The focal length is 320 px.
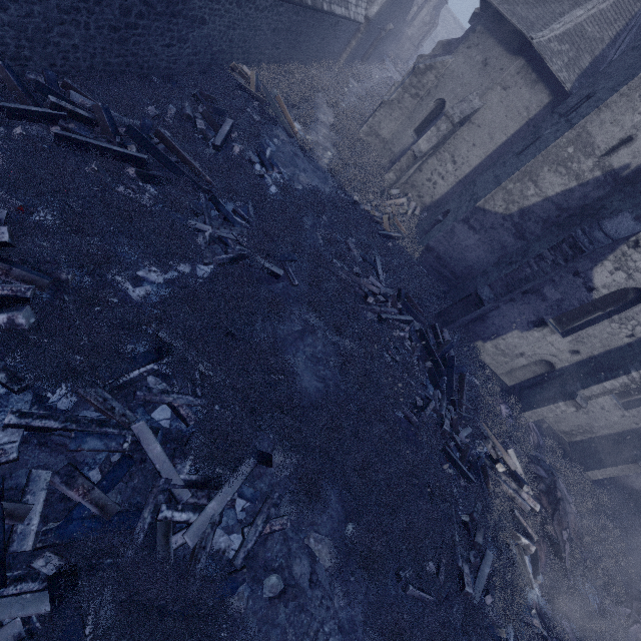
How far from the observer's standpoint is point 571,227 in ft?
35.1

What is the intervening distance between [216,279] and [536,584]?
1118 centimetres

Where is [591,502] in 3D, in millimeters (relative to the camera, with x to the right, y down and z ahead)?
(10131, 6797, 11984)

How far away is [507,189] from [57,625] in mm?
14680

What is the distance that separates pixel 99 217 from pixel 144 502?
4.78 meters

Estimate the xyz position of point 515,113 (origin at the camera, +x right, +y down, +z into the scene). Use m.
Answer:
(8.09, -8.59, 13.31)

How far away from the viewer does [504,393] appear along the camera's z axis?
504 inches

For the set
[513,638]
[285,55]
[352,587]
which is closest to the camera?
[352,587]

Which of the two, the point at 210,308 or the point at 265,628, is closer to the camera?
the point at 265,628

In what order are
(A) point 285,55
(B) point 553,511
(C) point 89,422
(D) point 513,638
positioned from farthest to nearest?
(A) point 285,55 > (B) point 553,511 > (D) point 513,638 > (C) point 89,422

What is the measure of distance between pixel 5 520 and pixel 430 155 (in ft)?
57.1

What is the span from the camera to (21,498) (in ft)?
12.2

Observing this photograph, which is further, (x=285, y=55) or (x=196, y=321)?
(x=285, y=55)

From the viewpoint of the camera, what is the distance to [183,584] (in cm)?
403

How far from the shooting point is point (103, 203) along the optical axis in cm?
599

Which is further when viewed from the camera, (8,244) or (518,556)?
(518,556)

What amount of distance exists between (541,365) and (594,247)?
549cm

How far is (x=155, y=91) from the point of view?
26.7 feet

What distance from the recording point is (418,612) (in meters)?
6.01

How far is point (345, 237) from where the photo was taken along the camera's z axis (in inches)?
436

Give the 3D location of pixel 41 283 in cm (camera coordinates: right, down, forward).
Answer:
(-413, -54, 474)

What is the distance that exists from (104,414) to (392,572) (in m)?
5.90

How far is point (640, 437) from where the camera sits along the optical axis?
500 inches
